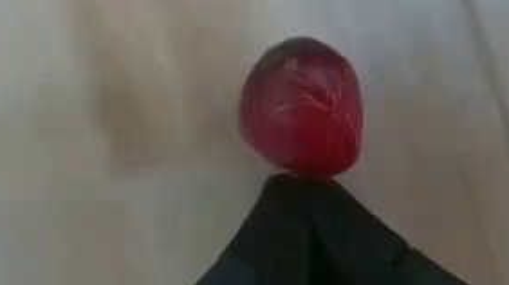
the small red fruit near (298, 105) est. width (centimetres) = 2.2
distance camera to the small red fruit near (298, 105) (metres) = 0.099
